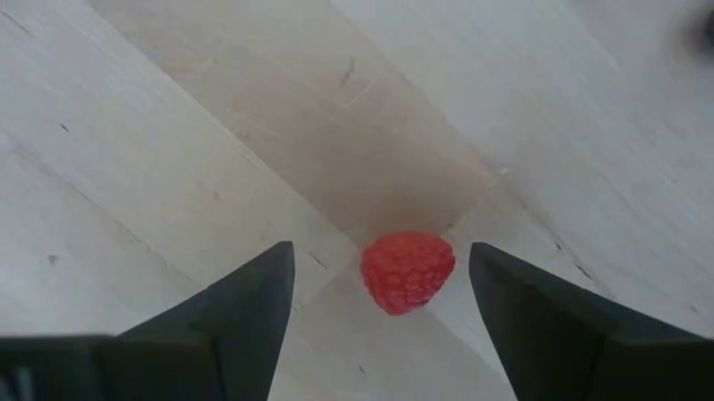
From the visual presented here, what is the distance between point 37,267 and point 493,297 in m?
0.148

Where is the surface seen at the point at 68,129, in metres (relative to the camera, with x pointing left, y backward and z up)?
(0.088, -0.111, 0.021)

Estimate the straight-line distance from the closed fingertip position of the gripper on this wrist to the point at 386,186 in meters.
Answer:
0.023

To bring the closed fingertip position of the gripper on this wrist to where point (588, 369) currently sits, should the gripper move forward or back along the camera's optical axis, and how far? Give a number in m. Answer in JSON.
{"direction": "back", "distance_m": 0.047}

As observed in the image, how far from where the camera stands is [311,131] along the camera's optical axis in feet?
0.364

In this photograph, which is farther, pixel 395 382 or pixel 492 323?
pixel 395 382

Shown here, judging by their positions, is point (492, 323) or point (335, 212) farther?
point (335, 212)

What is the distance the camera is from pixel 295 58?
0.106 m

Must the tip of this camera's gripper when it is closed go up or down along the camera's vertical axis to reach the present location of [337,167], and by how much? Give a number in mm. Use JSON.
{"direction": "up", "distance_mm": 28}

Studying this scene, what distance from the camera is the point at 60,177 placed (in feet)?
0.374

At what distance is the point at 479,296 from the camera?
0.344 feet

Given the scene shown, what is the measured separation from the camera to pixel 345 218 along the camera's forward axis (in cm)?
11.7

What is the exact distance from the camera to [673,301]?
0.120m

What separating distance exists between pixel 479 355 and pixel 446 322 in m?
0.018

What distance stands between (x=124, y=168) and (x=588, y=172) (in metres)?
0.145

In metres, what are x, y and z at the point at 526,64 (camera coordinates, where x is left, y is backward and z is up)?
(-0.050, -0.105, 0.039)

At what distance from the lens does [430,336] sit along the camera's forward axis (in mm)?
126

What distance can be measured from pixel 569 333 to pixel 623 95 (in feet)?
0.259

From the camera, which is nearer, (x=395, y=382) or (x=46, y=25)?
(x=46, y=25)

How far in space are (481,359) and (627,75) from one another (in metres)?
0.102

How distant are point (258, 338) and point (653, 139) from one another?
0.125 metres

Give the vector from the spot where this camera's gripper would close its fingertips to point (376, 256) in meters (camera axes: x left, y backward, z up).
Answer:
(0.004, 0.005, 0.002)

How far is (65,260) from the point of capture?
122mm

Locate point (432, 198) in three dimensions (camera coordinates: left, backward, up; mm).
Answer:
(-25, -115, 0)

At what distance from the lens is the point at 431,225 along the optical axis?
0.382 feet
